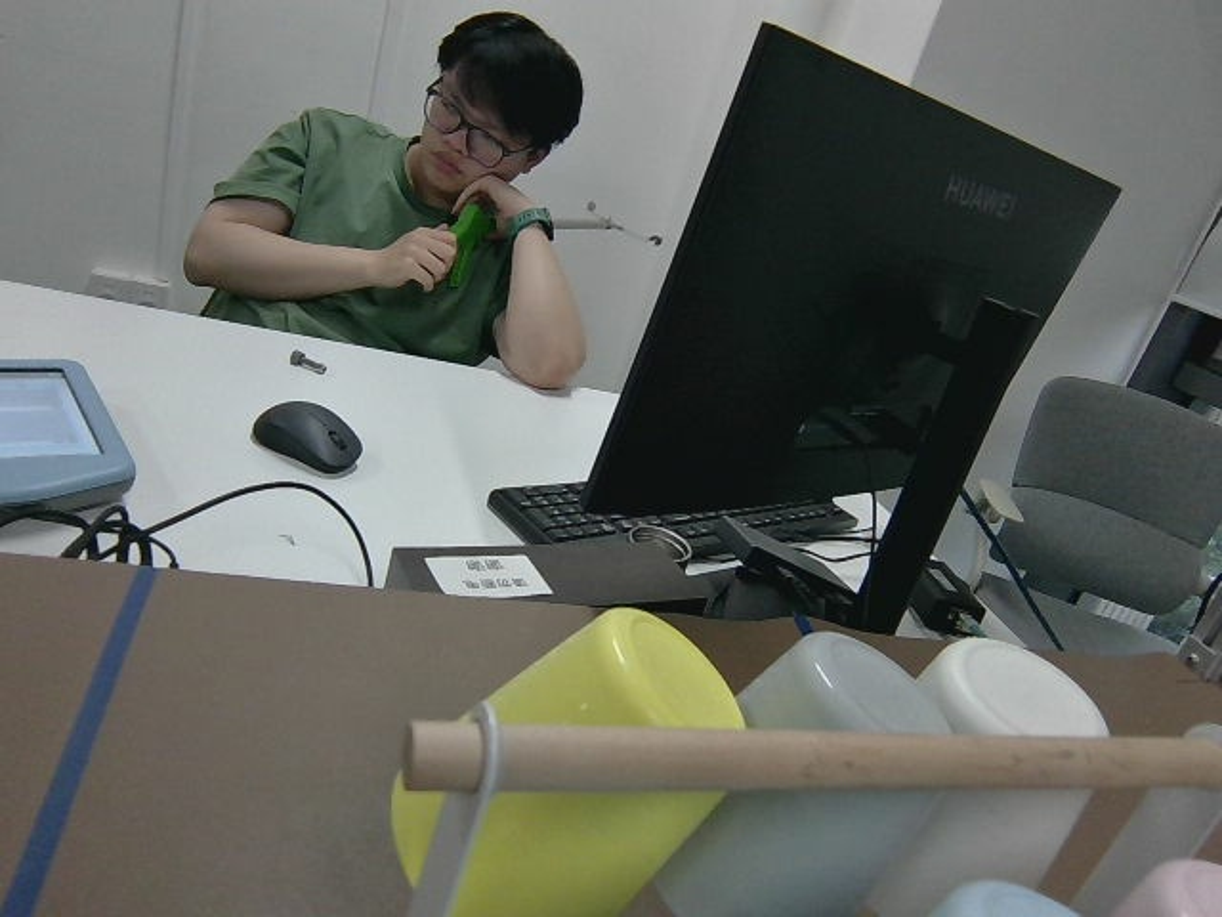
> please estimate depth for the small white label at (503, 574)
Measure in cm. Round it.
The camera is 62 cm from the small white label at (503, 574).
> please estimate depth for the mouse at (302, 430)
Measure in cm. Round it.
It's about 82 cm away.
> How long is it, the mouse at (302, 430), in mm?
99 mm end to end.
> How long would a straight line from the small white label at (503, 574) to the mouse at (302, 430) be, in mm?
roughly 310 mm
